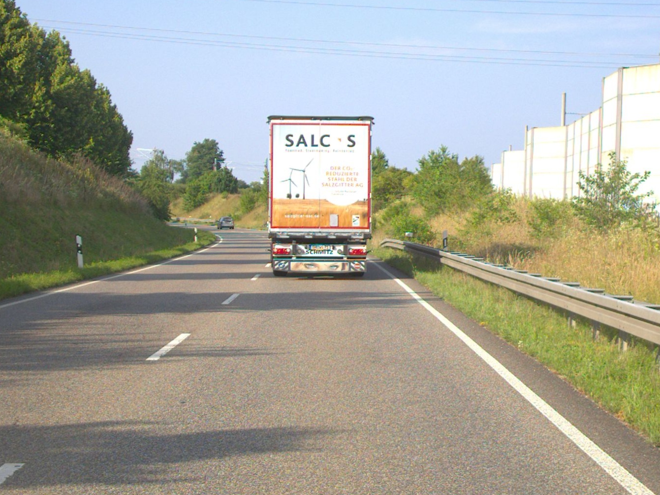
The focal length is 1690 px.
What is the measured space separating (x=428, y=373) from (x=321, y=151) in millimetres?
24708

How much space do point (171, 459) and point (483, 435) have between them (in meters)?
2.39

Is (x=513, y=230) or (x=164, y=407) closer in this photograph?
(x=164, y=407)

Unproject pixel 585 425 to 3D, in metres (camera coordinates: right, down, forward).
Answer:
(1.89, 1.31, 12.45)

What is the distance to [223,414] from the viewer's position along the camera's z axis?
13.0m

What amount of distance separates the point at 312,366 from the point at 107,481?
24.7 feet

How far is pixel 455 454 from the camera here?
431 inches

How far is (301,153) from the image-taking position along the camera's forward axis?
134 ft

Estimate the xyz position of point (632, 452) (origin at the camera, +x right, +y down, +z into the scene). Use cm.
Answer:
(197, 132, 1095)

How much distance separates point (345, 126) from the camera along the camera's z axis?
40.9m

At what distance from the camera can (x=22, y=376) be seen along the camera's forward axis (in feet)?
51.8

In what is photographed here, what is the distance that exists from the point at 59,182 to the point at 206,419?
61.7m

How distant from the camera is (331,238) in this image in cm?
4451

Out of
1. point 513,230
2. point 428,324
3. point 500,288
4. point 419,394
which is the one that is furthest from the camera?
point 513,230

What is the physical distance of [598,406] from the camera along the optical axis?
13608 millimetres

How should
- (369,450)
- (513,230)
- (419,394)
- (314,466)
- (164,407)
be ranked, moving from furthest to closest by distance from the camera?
(513,230), (419,394), (164,407), (369,450), (314,466)

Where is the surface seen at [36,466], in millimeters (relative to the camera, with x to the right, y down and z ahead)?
(-1754, 1299, 10101)

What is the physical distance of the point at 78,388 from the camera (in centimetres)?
1469

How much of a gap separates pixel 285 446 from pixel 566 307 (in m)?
13.8

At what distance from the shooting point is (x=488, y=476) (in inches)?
389

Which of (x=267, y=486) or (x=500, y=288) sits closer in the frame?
(x=267, y=486)

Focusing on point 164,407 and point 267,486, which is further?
point 164,407

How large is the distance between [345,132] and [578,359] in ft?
78.6
